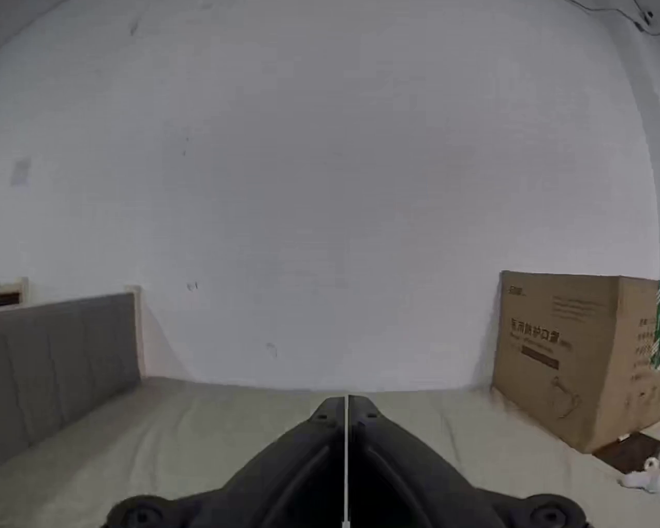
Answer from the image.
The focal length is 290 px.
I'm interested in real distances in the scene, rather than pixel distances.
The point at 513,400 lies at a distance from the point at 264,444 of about 0.903m.
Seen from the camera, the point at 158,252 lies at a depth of 1.089m.
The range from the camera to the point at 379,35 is 1.087m.
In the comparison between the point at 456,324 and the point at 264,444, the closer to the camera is the point at 264,444.
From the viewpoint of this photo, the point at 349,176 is 1.092m away.
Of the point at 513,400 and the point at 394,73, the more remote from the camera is the point at 394,73.
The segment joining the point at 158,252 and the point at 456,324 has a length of 1.251m.
